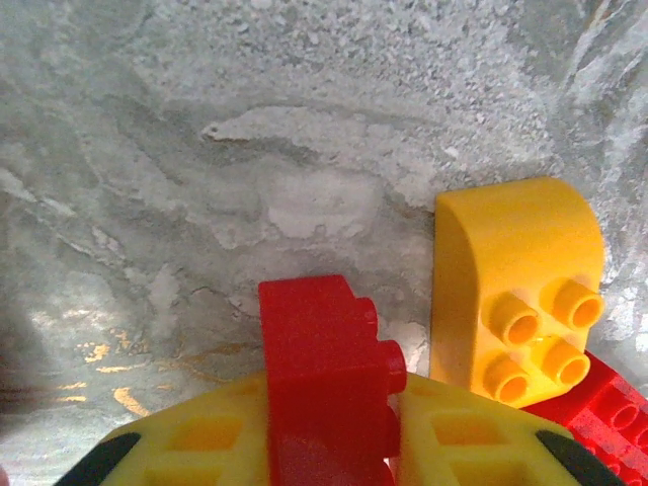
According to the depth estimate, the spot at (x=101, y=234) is seventy-four millimetres from the camera.
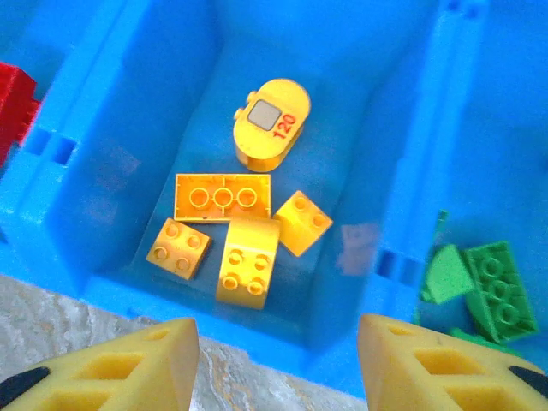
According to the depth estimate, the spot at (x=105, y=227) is one hundred seventy-eight millimetres from the camera.
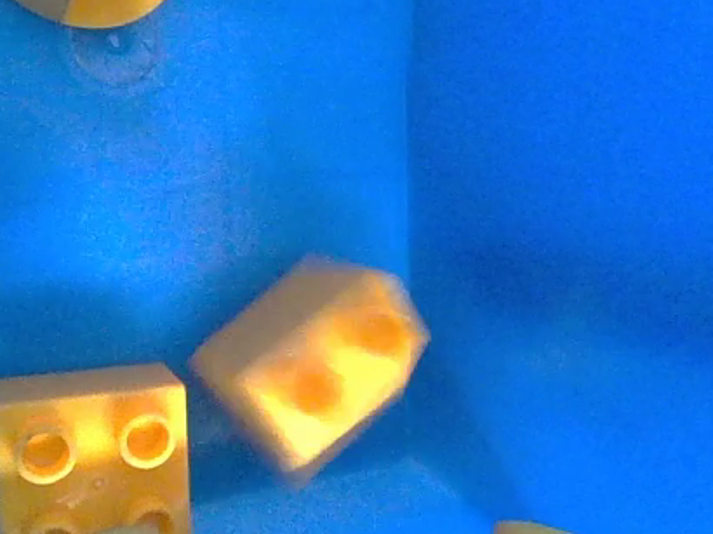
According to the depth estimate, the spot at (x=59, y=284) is one hundred twenty-three millimetres from the camera.
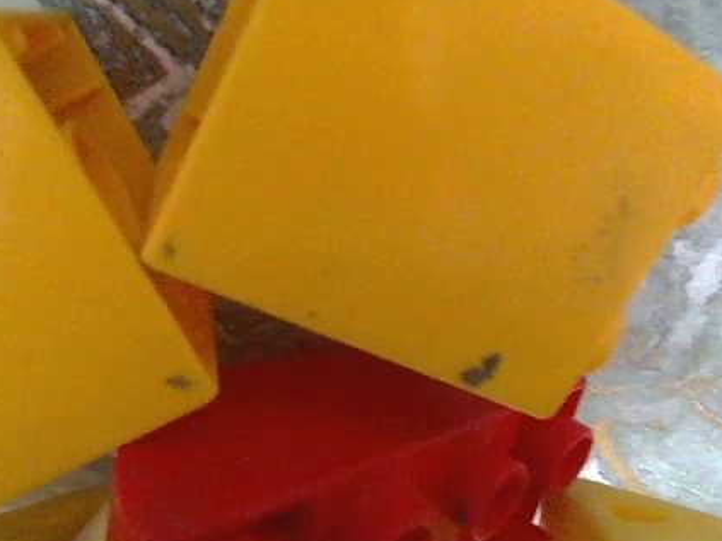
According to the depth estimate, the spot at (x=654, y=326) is one hundred millimetres from the camera.
